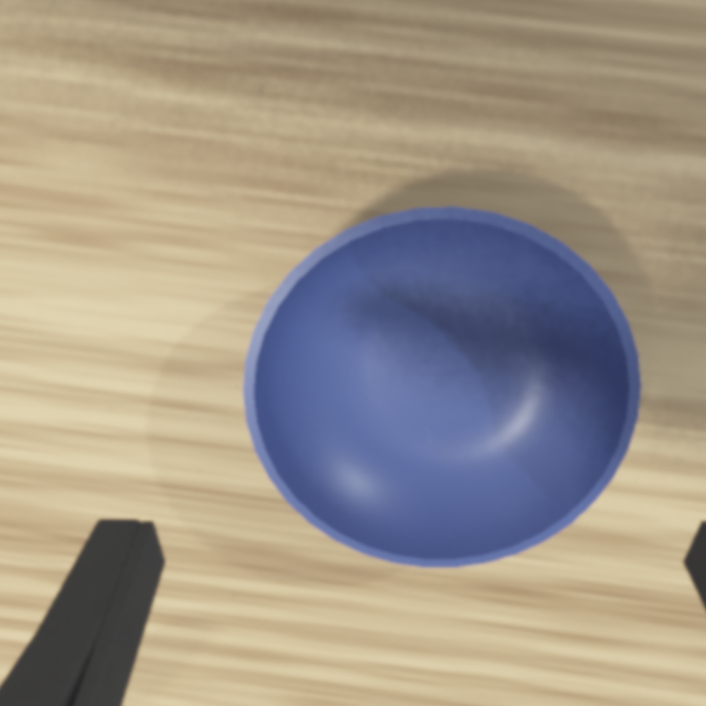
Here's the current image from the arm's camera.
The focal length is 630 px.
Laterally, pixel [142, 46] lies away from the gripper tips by 3 in to the left.
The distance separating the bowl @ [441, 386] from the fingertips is 3 in.
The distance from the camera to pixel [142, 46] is 7 in.
